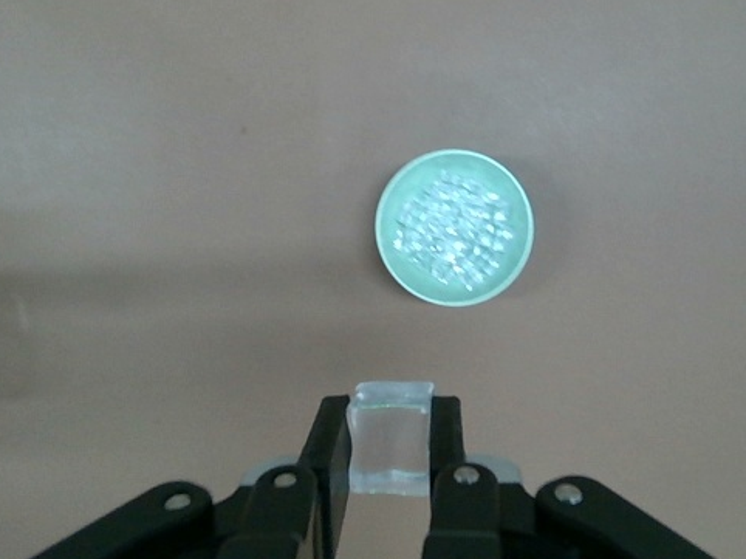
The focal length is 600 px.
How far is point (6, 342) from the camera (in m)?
0.585
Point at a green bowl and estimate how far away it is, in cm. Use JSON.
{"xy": [410, 200], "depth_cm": 54.5}
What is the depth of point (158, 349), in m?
0.583
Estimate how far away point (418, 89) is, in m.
0.562
